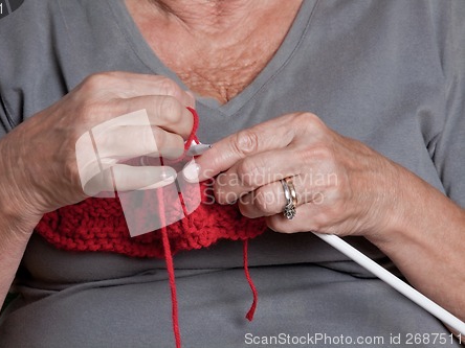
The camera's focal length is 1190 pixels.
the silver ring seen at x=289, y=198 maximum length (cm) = 3.0
